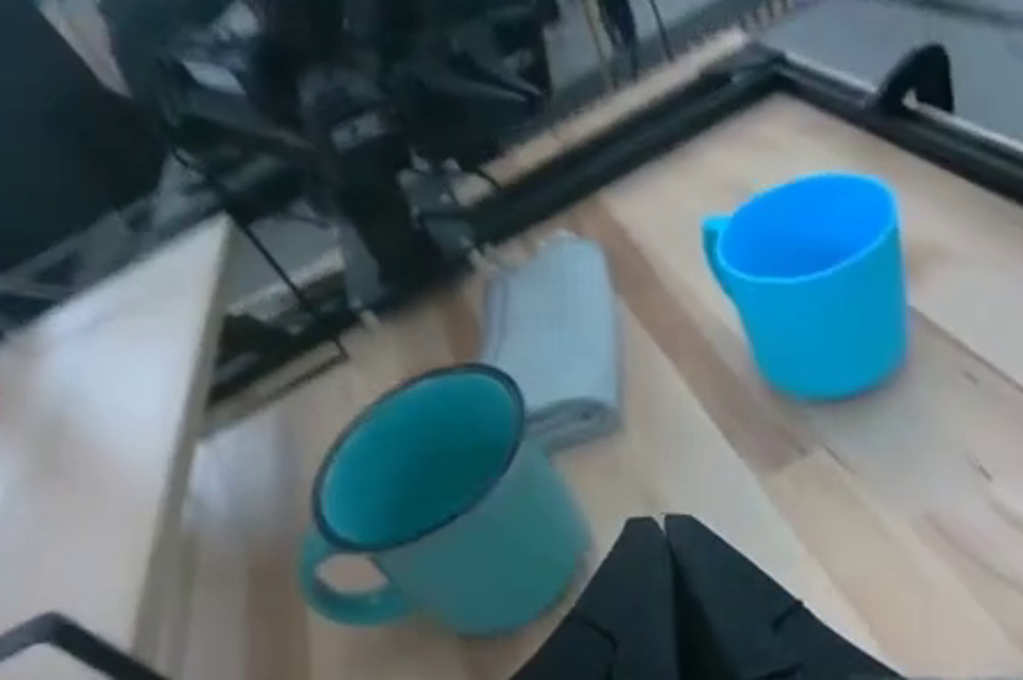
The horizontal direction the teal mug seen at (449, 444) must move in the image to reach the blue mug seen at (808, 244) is right.
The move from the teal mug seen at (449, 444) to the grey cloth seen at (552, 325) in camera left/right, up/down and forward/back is 0.053 meters to the right, 0.078 meters up and 0.102 meters forward.
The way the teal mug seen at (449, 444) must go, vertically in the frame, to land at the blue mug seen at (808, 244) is up.
